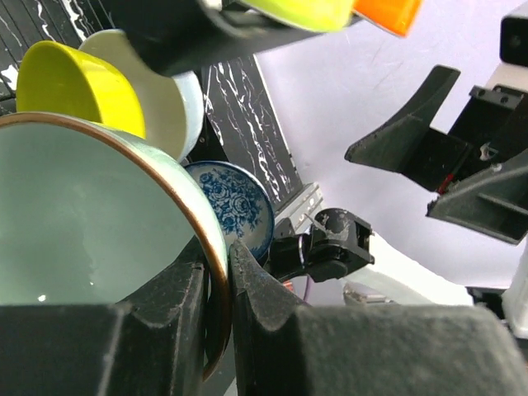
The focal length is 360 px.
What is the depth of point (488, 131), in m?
0.297
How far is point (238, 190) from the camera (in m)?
0.384
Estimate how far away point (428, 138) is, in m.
0.323
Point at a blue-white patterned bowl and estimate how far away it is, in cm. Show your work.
Location: (233, 190)
Endpoints: (215, 161), (265, 252)
Apparent size = √((265 − 215)² + (252 − 161)²) = 104 px
True size ≈ 10.3 cm
Distance from the camera = focal length × true size ÷ apparent size = 360 × 10.3 ÷ 104 = 35.7 cm
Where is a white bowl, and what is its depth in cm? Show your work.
Location: (170, 96)
Endpoints: (113, 30), (195, 141)
Apparent size = √((195 − 113)² + (141 − 30)²) = 138 px
True size ≈ 9.9 cm
Distance from the camera = focal length × true size ÷ apparent size = 360 × 9.9 ÷ 138 = 25.8 cm
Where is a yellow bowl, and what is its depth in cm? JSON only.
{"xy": [71, 84], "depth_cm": 25.6}
